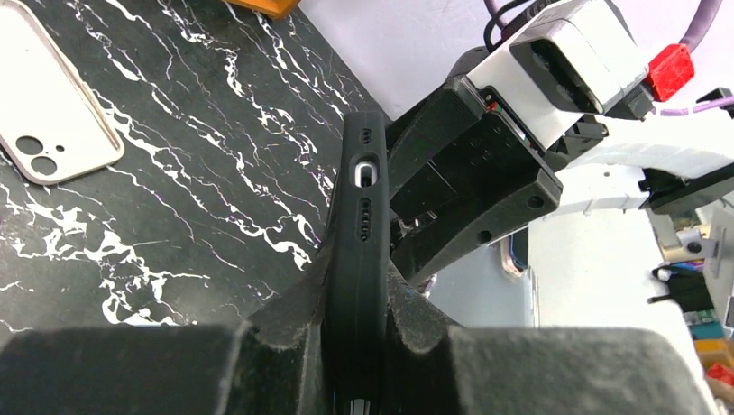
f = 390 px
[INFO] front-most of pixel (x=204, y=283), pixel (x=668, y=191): pixel (x=204, y=283)
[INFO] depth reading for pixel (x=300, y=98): 0.557 meters
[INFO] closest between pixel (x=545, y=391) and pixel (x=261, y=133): pixel (x=545, y=391)
